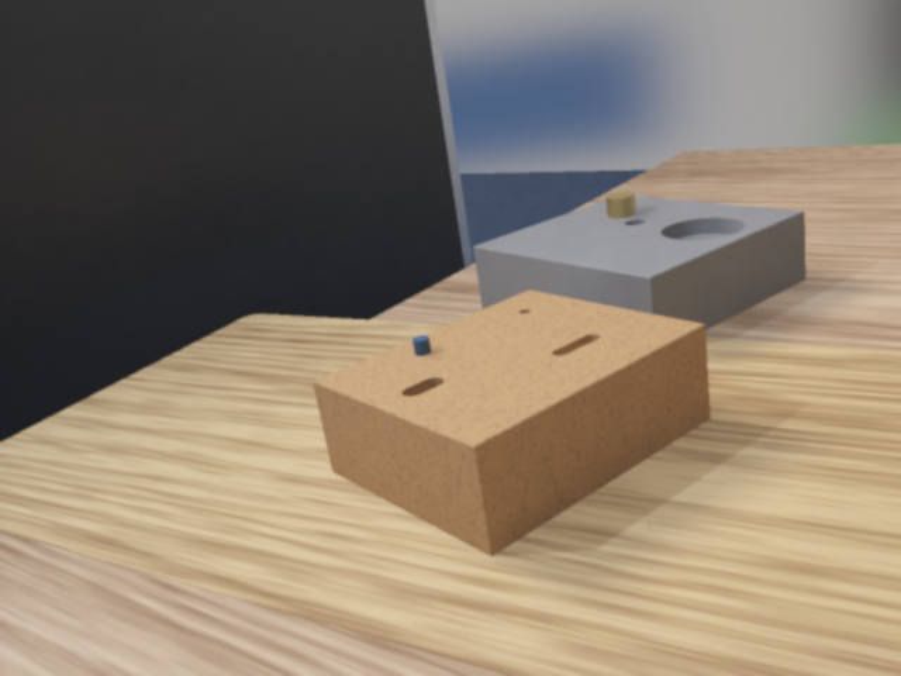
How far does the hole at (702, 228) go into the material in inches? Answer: 0.4
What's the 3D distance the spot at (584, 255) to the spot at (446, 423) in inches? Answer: 8.3
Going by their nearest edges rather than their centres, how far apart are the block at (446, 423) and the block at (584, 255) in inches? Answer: 1.8
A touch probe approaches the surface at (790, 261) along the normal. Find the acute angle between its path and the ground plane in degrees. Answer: 0
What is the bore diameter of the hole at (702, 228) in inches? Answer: 1.8
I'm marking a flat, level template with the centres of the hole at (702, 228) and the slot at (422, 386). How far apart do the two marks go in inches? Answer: 9.4
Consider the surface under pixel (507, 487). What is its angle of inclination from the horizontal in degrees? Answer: 90
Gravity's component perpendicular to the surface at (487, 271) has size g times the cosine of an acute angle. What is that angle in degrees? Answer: 90
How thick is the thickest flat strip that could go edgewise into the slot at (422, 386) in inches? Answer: 0.4
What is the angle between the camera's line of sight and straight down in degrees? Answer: 70
